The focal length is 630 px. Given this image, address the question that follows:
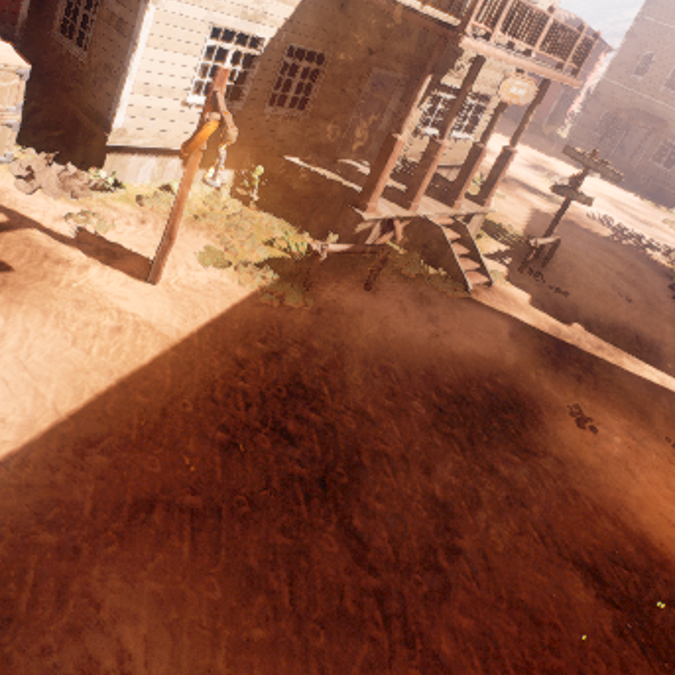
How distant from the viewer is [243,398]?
321 inches

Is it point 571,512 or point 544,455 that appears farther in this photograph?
point 544,455

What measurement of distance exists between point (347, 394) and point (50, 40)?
29.2 feet

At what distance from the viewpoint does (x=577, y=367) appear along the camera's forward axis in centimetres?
1308

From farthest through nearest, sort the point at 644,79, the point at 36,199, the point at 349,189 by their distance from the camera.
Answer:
the point at 644,79 → the point at 349,189 → the point at 36,199

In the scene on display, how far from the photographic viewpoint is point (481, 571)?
7.57m

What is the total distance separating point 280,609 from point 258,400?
2.68 meters

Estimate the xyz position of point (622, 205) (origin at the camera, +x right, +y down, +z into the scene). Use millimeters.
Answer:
(14163, -6730, 31207)

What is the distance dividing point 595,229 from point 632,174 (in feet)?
51.4

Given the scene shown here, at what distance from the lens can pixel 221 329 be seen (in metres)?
9.08

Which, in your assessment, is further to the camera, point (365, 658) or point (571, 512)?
point (571, 512)

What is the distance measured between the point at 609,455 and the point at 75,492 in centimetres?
817

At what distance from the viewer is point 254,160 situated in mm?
13512

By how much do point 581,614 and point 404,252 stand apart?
8256 millimetres

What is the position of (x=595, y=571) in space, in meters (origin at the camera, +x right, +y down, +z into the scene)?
(3.08, 2.70, 8.39)

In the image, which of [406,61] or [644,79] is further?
[644,79]

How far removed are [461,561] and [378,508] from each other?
103cm

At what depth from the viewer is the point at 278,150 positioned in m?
13.5

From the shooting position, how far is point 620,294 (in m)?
18.4

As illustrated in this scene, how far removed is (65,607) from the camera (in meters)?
5.34

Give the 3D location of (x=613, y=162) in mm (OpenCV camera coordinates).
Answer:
(16132, -10426, 36289)

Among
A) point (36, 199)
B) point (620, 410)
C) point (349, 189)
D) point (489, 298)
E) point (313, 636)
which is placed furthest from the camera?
point (489, 298)

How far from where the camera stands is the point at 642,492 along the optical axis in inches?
403
